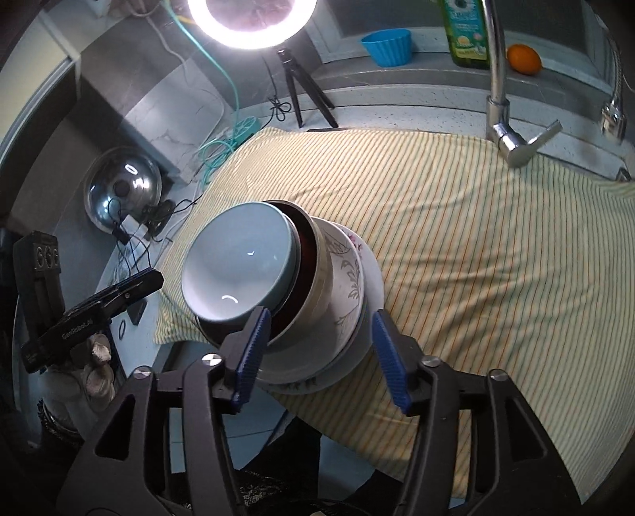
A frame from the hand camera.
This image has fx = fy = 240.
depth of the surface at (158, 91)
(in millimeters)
about 511 mm
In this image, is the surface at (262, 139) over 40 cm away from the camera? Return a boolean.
true
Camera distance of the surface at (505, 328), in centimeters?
about 17.8 cm
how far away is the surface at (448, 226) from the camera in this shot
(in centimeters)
about 25.0 cm
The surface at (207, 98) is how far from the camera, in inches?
about 25.7 in
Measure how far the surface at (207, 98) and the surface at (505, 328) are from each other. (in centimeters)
about 94.7 cm
